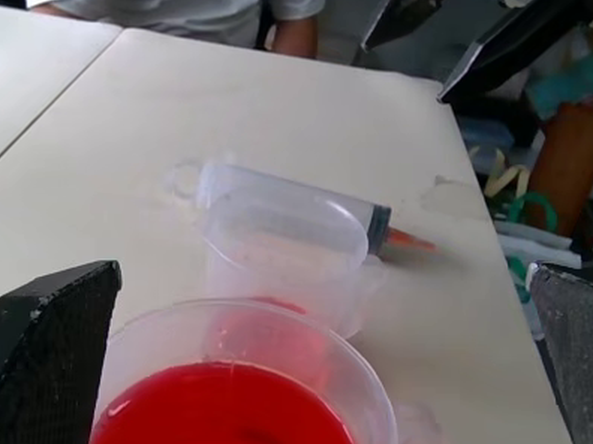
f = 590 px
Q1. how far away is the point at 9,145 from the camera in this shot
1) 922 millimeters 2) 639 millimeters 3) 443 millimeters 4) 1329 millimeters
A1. 3)

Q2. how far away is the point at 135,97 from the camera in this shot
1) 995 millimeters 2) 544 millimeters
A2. 2)

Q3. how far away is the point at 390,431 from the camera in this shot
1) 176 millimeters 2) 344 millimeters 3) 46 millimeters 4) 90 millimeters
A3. 1)

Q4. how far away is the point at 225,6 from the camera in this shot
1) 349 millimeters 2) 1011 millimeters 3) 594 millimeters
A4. 2)

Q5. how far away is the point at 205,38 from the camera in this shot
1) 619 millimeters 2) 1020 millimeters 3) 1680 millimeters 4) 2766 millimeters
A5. 2)

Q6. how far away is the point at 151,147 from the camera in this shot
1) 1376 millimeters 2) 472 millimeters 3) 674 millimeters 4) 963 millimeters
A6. 2)

